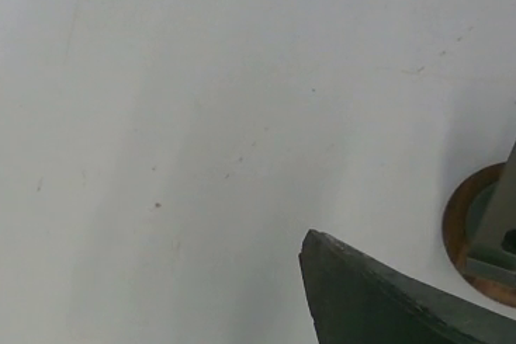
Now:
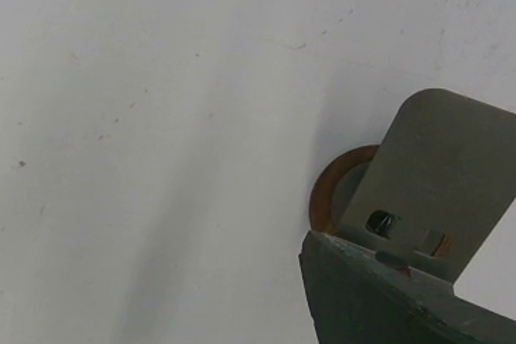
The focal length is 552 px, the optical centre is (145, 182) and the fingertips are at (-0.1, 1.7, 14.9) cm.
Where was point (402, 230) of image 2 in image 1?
out of view
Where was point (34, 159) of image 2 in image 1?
[168, 200]
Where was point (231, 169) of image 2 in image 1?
[356, 196]
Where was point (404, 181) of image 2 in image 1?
out of view
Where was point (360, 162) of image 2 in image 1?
[493, 180]
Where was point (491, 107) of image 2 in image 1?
out of view
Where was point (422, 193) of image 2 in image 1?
out of view
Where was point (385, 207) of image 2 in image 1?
out of view
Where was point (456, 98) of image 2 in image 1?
out of view
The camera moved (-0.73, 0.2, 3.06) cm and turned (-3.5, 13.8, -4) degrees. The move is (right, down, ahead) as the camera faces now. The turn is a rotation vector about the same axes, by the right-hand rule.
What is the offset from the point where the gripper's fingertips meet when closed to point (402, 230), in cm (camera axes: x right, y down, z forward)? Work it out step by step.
Same point in image 1: out of view, so can't triangulate
Depth ≈ 28.6 cm
Right of the camera = (x − centre x) × depth ÷ focal length = (402 − 145) × 28.6 ÷ 552 = 13.3 cm
Down from the camera = (y − centre y) × depth ÷ focal length = (230 − 182) × 28.6 ÷ 552 = 2.5 cm
Offset = (right, down, depth) − fingertips = (13.3, 2.5, 28.6) − (-0.1, 1.7, 14.9) = (13.4, 0.8, 13.7) cm
Between the fingers? no
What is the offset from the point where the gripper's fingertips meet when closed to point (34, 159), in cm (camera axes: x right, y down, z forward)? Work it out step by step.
Same point in image 1: (168, 200)
Lens distortion: small
Corrected for the turn = (168, 200) rotated by (3.5, -13.8, 4) degrees = (33, 163)
Disparity in y = 163 − 159 = 4 px, too small to triangulate
Depth ≈ 37.9 cm
Right of the camera = (x − centre x) × depth ÷ focal length = (34 − 145) × 37.9 ÷ 552 = -7.6 cm
Down from the camera = (y − centre y) × depth ÷ focal length = (159 − 182) × 37.9 ÷ 552 = -1.6 cm
Offset = (right, down, depth) − fingertips = (-7.6, -1.6, 37.9) − (-0.1, 1.7, 14.9) = (-7.5, -3.3, 23.0) cm
Between the fingers? no
